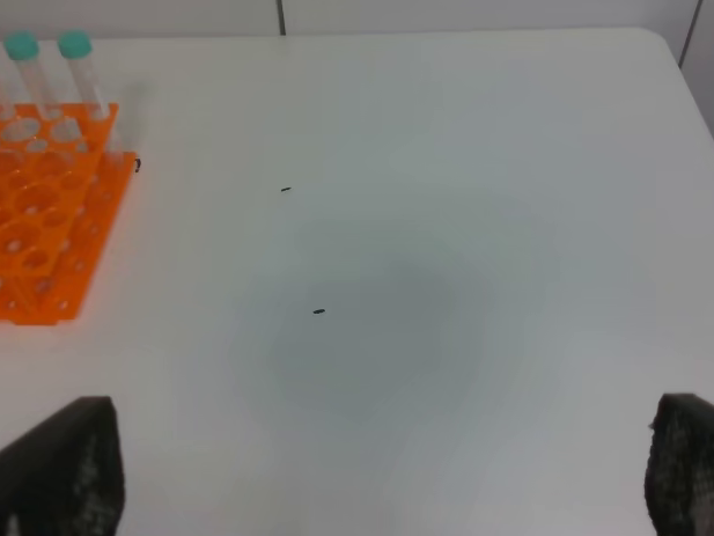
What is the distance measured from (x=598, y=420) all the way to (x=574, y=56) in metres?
0.38

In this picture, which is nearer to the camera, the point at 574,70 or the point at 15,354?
the point at 15,354

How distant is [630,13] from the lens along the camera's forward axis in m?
0.69

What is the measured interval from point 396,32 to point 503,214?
0.861ft

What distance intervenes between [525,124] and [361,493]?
35.1 cm

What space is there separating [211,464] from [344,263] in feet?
0.55

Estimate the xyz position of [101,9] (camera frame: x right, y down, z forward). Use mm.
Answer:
(-247, -249, 688)

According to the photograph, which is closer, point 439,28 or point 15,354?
point 15,354

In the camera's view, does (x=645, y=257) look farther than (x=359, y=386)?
Yes

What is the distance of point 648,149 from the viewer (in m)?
0.57

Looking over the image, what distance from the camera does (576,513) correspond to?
381 millimetres

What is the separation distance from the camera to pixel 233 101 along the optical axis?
62.4 centimetres

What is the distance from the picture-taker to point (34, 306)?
1.492 ft

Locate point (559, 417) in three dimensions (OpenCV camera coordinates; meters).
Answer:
(0.120, 0.088, 0.418)

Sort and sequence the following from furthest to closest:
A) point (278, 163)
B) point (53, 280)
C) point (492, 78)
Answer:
point (492, 78) → point (278, 163) → point (53, 280)

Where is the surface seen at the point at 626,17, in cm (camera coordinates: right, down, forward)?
(26.2, -24.3, 68.8)

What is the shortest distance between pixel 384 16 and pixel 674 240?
0.35 meters

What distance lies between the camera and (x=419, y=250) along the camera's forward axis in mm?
506

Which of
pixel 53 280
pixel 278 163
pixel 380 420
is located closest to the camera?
pixel 380 420

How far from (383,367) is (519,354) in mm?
86

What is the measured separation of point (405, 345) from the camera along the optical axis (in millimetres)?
453

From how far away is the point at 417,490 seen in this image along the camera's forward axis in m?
0.39

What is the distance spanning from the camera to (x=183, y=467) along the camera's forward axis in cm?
40.1
